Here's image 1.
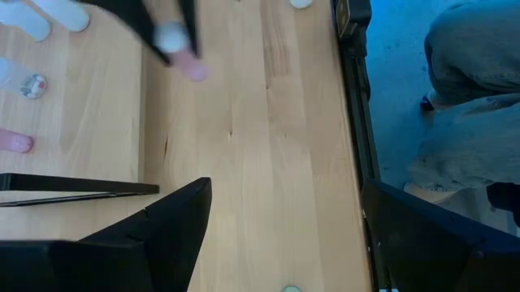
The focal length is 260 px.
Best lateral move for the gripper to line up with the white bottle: left.
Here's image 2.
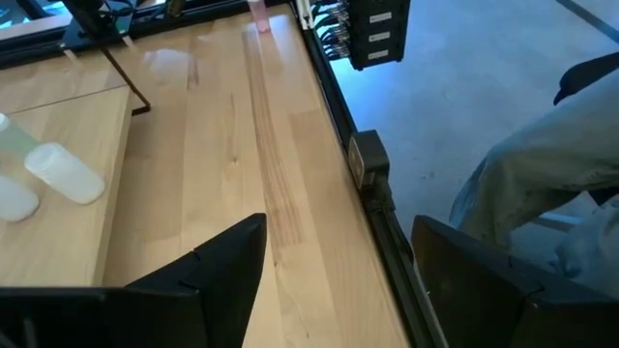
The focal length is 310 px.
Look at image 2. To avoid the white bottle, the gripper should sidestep right.
